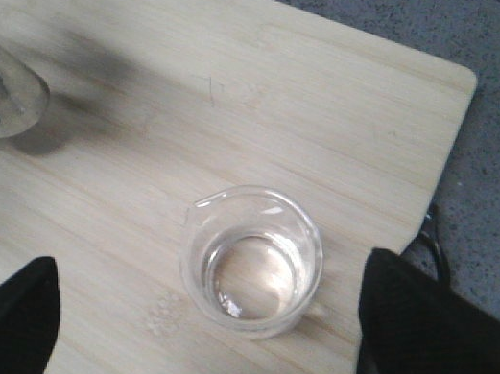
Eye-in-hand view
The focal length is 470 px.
Please say distance from gripper finger tip until the wooden board at x=197, y=87. Answer in inches.
=> 6 inches
